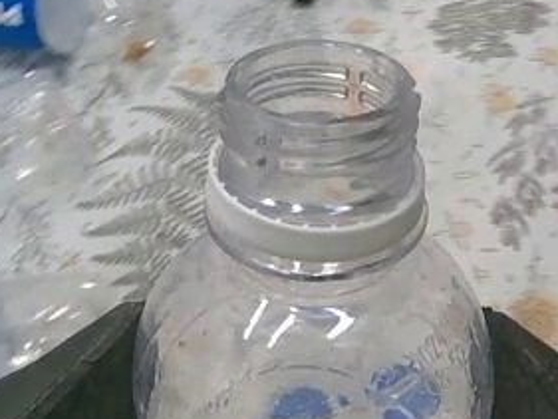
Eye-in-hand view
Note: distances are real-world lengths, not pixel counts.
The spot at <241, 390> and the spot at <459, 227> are 312 mm apart.
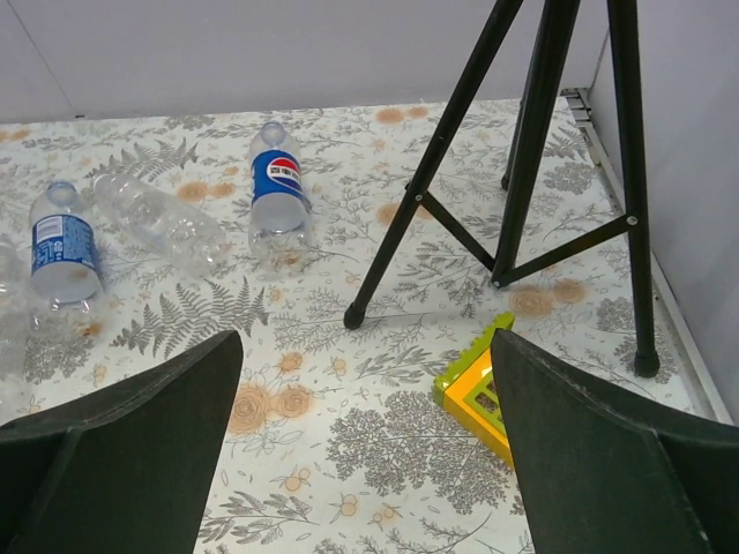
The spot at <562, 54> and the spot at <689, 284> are 304 mm apart.
